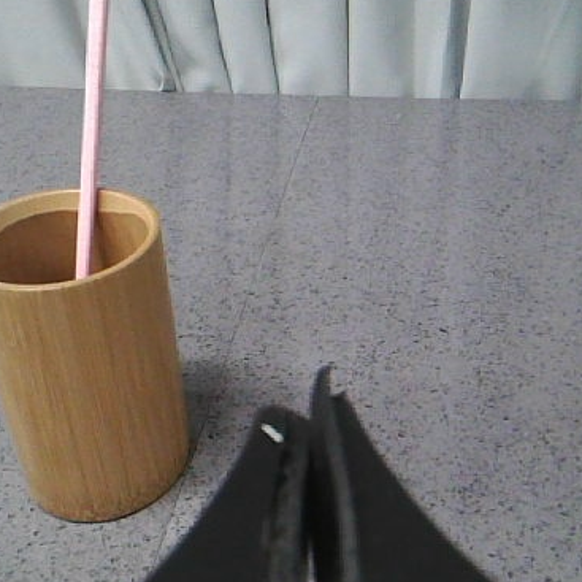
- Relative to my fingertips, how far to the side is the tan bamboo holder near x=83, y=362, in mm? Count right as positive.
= -86
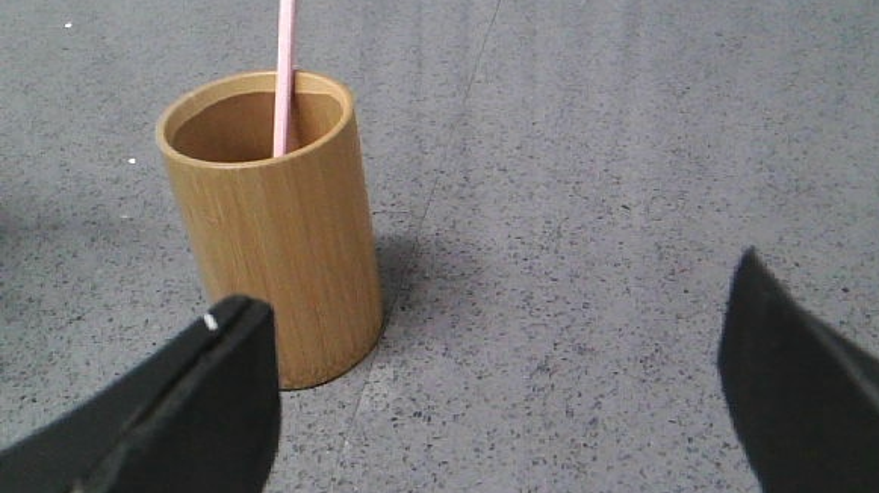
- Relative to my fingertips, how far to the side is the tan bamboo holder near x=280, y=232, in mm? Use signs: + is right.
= -86
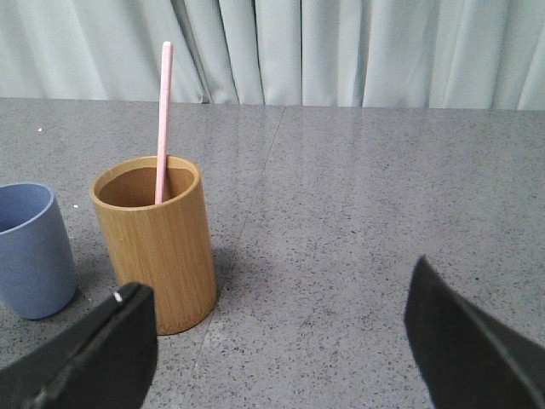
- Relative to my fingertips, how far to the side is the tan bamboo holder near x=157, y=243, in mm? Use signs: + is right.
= -85
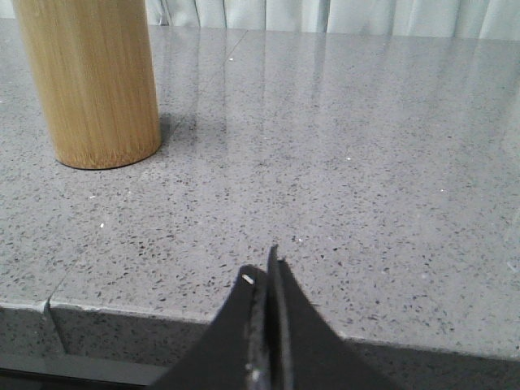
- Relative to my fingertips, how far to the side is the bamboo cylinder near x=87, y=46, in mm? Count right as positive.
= -108
